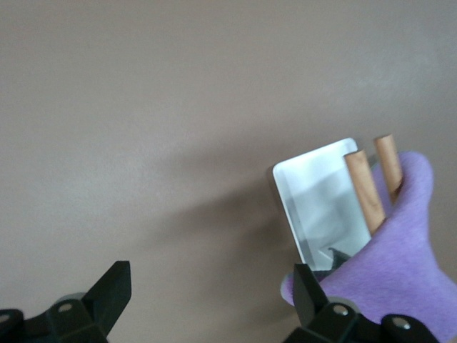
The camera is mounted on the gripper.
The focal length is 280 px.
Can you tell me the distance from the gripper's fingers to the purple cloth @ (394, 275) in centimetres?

13.6 centimetres

